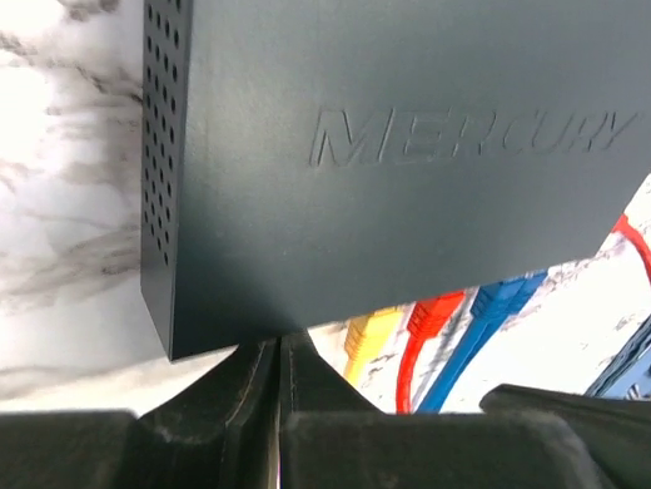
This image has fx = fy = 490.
(1) what depth is the switch at pixel (x=423, y=137) at
Solution: 101 millimetres
(2) What's the distance from my viewpoint to the point at (x=632, y=238)?
Solution: 240 millimetres
(3) What is the Euclidean distance between the switch at pixel (x=423, y=137) and the point at (x=585, y=473)?
Solution: 79 millimetres
(4) Can you measure the point at (x=73, y=263) to the point at (x=212, y=114)?
Solution: 53 millimetres
(5) Could you check which is nearer to the camera, the point at (x=585, y=473) or the point at (x=212, y=114)?
Solution: the point at (x=585, y=473)
